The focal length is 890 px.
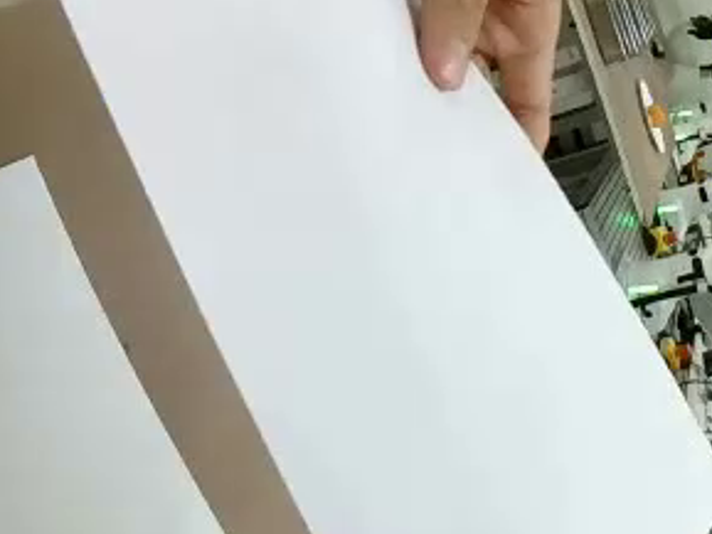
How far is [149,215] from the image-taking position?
46.5 cm

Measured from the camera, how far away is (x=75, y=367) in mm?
393

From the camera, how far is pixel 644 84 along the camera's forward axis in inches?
90.92

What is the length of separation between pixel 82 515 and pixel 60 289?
0.340 ft

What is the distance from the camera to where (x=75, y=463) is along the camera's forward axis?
377mm

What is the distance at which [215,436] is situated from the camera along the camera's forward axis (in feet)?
1.534

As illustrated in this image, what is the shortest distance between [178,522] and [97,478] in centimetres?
5.6

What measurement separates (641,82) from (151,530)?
84.38 inches

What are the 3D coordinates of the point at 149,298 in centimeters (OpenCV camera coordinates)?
(-10.7, 1.6, 45.1)

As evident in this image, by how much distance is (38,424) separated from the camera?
366mm

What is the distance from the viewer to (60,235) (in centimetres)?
40.6

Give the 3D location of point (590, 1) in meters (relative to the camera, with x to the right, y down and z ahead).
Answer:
(0.520, -0.600, 1.893)

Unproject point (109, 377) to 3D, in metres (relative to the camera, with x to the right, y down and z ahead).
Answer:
(-0.118, 0.052, 0.412)

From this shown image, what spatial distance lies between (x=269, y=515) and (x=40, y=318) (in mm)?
182

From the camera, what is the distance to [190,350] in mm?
467

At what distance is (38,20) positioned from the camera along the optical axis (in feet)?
1.395
